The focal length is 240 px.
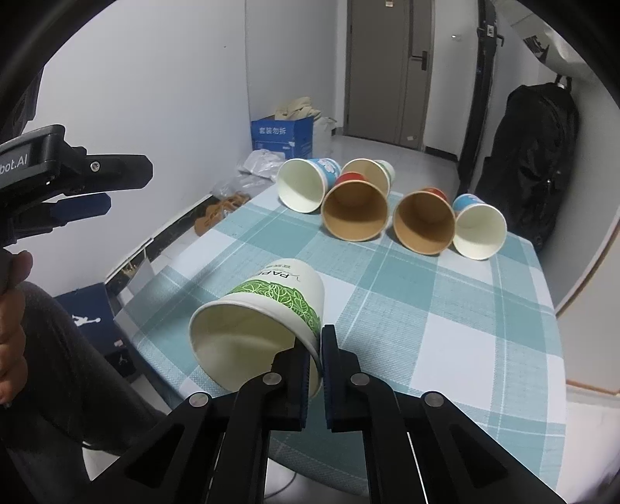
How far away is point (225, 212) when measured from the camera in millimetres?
889

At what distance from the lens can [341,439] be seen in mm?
118

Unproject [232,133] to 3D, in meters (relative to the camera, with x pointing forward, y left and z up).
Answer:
(1.031, 0.427, 0.694)

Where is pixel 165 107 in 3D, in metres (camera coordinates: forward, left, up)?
(0.637, 0.590, 0.631)

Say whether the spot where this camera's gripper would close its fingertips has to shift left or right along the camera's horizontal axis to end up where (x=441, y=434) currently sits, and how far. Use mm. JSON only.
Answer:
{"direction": "right", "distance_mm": 34}

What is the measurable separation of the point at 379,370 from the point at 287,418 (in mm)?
108

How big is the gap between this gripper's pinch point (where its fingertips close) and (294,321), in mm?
32

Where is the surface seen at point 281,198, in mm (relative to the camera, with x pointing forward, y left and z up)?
(305, 45, 93)

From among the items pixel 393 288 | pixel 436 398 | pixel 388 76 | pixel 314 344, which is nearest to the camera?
pixel 436 398

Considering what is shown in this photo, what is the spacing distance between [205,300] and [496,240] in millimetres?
319

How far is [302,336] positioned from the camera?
0.100 metres

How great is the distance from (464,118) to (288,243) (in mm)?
2357

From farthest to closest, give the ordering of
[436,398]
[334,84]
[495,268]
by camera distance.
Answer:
[334,84] > [495,268] > [436,398]

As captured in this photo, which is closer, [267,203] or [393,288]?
[393,288]

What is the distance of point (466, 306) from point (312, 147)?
136.6 centimetres

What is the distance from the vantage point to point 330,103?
6.207 feet

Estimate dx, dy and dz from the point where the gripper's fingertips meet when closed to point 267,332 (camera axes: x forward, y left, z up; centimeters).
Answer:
(2.2, 3.3, -0.5)

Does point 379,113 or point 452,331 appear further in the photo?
point 379,113

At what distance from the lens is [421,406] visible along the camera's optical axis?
0.062 m

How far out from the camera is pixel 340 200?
0.262 m

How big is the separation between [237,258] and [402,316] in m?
0.167

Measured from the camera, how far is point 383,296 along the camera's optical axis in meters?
0.204

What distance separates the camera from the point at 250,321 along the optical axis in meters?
0.149

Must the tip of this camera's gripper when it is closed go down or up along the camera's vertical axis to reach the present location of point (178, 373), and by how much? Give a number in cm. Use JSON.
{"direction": "down", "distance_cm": 4.0}

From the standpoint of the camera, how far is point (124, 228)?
2.273ft

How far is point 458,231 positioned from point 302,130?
45.59 inches

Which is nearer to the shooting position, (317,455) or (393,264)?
(317,455)
